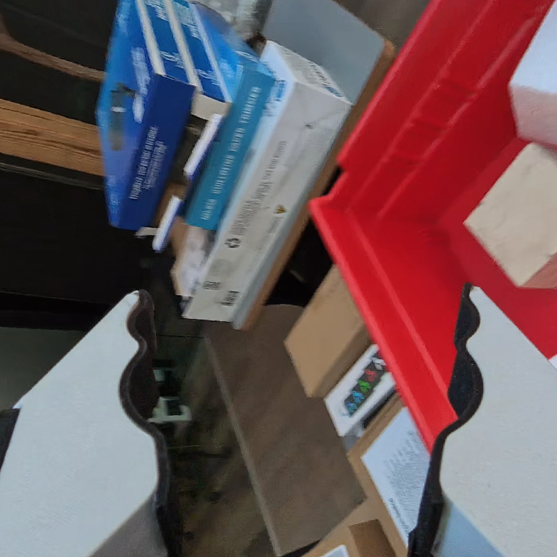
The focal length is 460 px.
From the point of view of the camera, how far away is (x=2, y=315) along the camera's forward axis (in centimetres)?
496.5

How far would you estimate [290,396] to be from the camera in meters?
2.610

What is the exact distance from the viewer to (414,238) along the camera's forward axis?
0.311m

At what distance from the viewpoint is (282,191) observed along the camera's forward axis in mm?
1036

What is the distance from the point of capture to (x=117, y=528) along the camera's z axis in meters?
0.064

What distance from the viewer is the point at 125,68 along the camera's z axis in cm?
105.8

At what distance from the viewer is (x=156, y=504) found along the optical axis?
0.225ft

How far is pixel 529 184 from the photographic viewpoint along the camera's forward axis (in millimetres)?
223

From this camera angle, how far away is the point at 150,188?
1.001 metres
